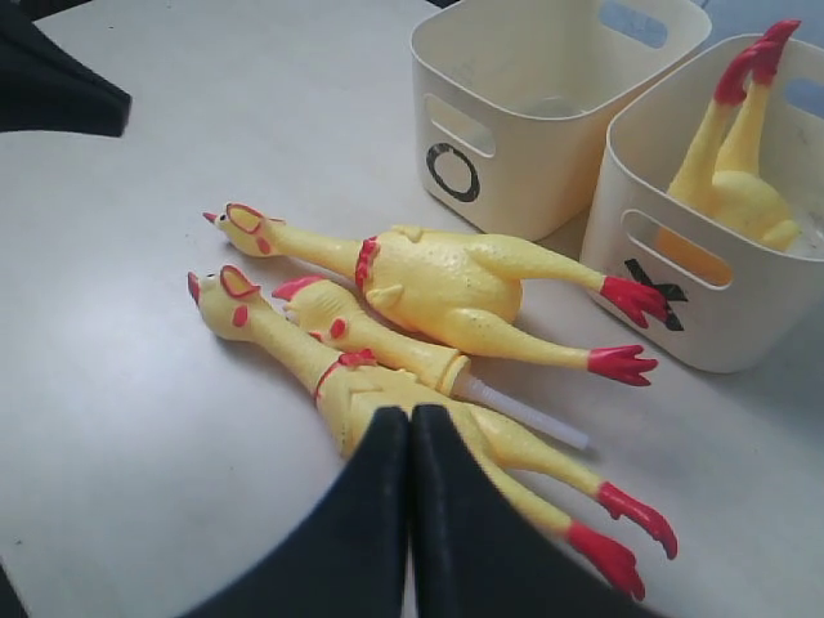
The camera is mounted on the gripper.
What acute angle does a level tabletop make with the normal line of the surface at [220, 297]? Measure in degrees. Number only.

49

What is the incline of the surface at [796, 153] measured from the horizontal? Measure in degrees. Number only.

88

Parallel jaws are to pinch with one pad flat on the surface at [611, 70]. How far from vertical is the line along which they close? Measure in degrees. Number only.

87

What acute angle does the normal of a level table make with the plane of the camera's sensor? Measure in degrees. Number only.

52

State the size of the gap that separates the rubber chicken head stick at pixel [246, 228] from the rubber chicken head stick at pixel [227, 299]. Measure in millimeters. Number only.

47

